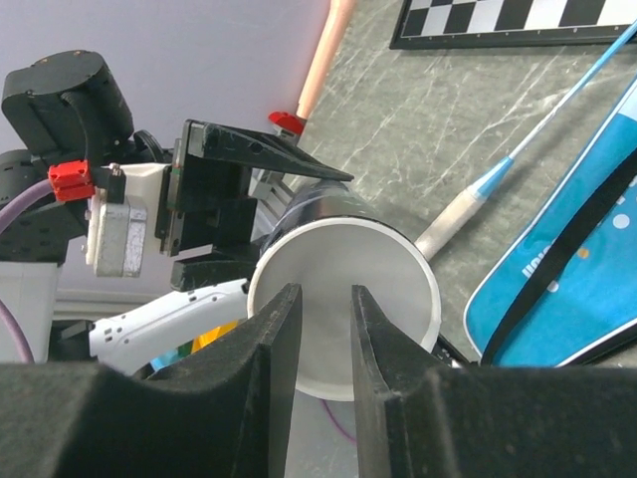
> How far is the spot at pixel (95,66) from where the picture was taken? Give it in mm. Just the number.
295
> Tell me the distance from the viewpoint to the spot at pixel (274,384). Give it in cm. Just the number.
9.4
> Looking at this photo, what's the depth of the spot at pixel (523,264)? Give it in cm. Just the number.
39.5
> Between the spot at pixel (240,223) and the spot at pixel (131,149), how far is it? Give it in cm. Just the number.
9.8
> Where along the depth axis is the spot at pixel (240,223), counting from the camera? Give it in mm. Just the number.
354
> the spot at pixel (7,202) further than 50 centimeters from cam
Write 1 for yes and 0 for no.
0
